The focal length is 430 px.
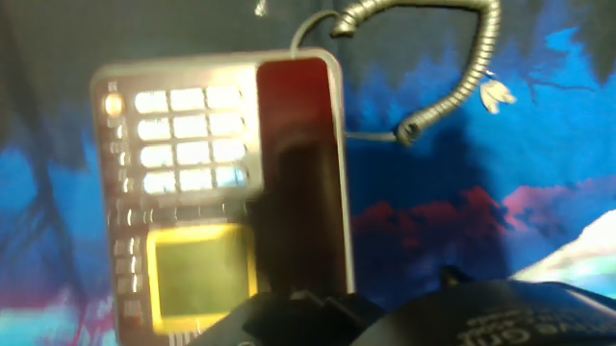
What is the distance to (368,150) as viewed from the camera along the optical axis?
1.109ft

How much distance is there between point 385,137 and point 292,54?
0.098m

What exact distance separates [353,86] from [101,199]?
210 mm

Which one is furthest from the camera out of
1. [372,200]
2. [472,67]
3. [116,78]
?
[372,200]

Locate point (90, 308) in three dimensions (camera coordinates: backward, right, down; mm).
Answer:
(-359, -183, 110)

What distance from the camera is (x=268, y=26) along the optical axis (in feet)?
1.022

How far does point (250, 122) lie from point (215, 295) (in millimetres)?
122

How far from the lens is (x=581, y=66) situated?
33.3 centimetres

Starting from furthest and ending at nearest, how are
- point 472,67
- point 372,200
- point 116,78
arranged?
point 372,200 → point 472,67 → point 116,78

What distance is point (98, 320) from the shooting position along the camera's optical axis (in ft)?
1.189

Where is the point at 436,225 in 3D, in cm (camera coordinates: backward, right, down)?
(-35.6, 10.0, 4.1)

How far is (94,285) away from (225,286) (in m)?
0.128

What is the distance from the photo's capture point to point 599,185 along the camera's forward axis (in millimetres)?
358

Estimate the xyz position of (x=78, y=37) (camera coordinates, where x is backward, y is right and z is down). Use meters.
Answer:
(-0.305, -0.165, -0.096)

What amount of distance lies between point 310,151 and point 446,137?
11.3 centimetres

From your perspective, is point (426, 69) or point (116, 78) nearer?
point (116, 78)

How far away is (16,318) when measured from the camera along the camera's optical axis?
36.0 centimetres

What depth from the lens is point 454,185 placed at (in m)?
0.349

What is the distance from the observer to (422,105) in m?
0.333

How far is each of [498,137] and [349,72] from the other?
0.128 m

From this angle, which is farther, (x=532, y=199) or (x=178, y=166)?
(x=532, y=199)

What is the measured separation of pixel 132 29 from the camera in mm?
306

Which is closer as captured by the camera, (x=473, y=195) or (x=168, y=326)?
(x=168, y=326)
